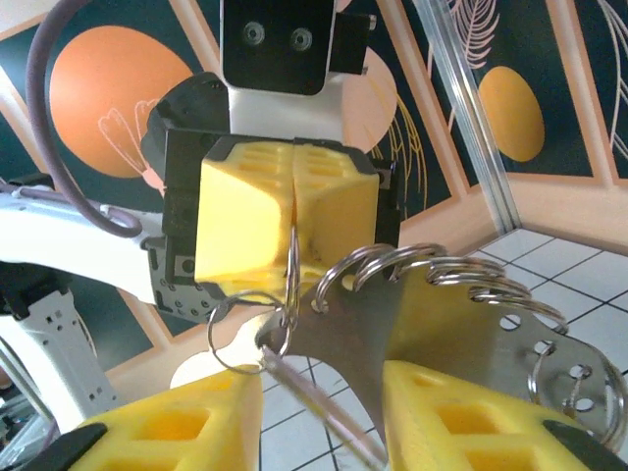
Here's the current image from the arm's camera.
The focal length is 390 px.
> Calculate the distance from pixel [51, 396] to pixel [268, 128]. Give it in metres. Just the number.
0.426
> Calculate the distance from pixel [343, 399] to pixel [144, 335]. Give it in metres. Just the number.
0.450
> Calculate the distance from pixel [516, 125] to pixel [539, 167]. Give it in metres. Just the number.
0.086
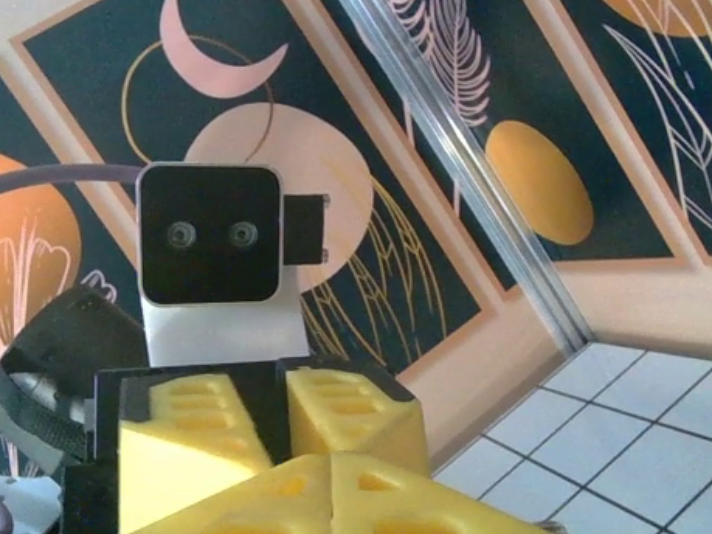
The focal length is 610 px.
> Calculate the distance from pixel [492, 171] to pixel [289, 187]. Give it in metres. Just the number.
0.274
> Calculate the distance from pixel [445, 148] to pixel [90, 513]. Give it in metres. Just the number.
0.737
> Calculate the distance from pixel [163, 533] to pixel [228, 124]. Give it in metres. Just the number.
0.748
